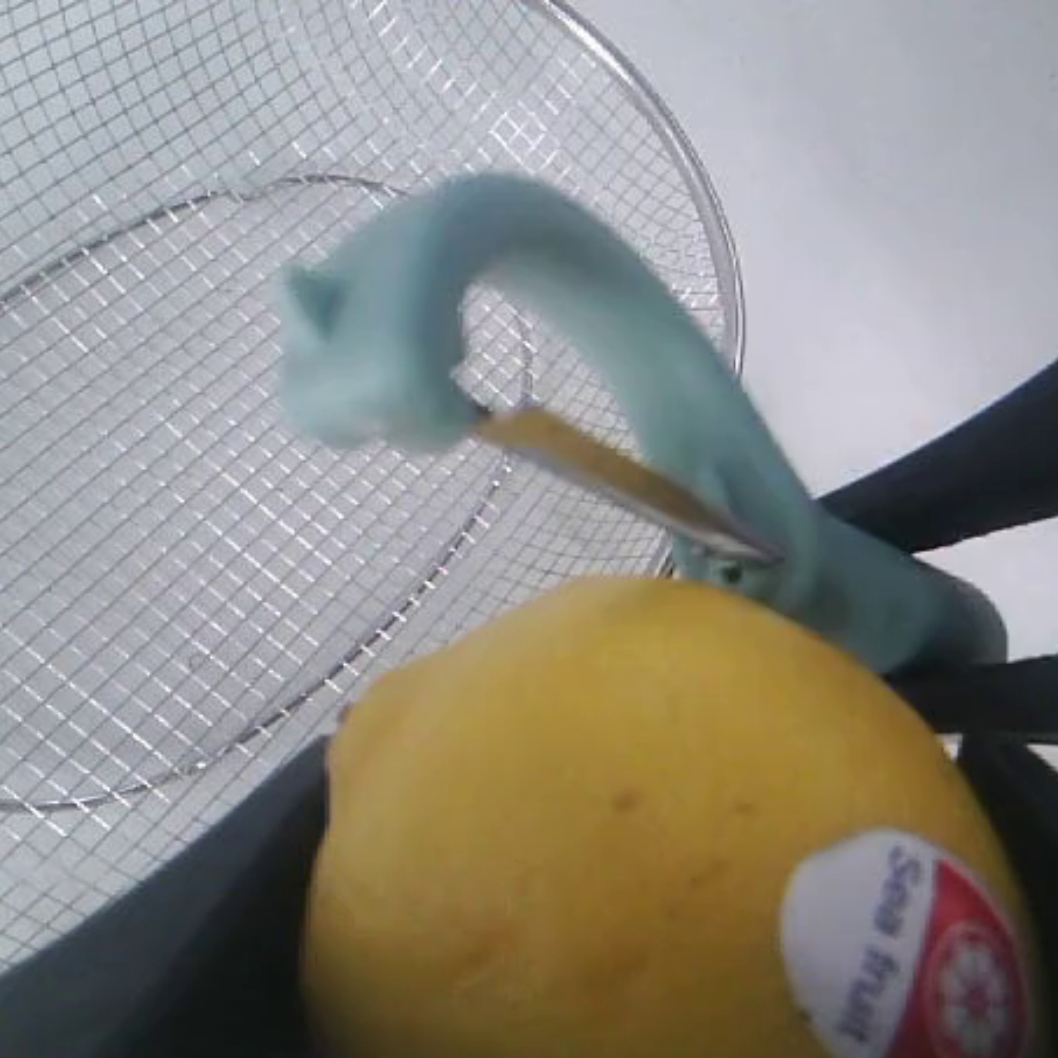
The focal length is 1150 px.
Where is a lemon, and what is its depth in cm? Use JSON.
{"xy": [589, 811], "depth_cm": 8.0}
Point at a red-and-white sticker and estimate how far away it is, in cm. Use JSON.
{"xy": [900, 951], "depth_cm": 7.8}
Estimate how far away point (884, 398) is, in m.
0.450
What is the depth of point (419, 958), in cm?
7.8
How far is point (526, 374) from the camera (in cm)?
35.5
